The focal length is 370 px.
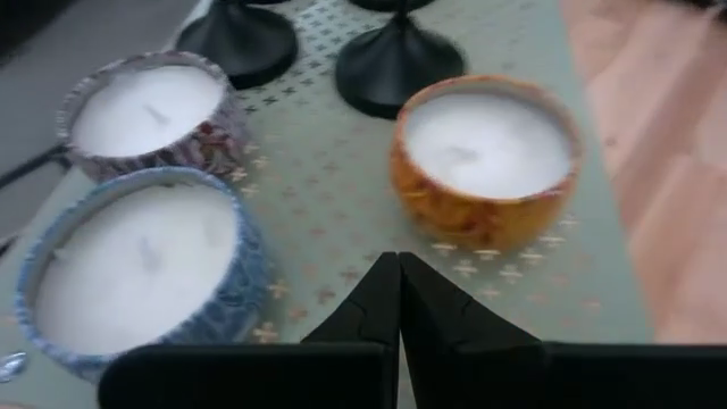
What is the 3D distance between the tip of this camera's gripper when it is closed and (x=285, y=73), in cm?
15.7

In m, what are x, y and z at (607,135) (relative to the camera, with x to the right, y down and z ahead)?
(0.244, -0.073, 0.368)

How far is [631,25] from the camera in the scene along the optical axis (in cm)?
47.9

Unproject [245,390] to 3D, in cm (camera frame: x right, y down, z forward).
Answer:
(-1.2, 1.8, 3.6)

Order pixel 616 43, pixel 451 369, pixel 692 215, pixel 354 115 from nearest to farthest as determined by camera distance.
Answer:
pixel 451 369 → pixel 354 115 → pixel 692 215 → pixel 616 43

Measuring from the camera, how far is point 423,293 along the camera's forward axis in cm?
7.8

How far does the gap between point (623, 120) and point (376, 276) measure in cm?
41.0

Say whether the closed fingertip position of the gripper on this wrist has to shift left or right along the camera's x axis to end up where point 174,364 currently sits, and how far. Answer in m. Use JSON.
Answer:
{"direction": "left", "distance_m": 0.029}

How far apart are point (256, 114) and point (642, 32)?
1.731ft

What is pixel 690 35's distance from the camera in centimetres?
46.4

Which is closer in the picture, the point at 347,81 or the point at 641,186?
the point at 347,81

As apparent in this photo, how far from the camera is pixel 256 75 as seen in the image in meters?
0.207

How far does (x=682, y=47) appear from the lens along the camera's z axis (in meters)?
0.450

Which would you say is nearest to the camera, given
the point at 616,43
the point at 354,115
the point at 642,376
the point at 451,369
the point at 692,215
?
the point at 642,376

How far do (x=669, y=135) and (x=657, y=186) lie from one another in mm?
77

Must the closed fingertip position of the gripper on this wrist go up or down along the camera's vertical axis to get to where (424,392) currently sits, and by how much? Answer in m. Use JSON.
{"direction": "down", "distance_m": 0.020}

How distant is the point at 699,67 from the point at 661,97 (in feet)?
0.270

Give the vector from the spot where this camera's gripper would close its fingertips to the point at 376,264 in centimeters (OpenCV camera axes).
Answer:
(-0.7, -0.4, -1.2)

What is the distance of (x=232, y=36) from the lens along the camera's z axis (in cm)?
20.9

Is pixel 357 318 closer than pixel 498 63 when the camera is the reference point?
Yes

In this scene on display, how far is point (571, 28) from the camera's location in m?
0.477

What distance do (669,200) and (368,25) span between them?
301 mm

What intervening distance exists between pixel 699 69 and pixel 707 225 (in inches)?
9.23

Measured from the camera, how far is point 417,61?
201 millimetres

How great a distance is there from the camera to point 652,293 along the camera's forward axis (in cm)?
27.8

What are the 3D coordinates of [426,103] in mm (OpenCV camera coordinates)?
(26, -45, 158)
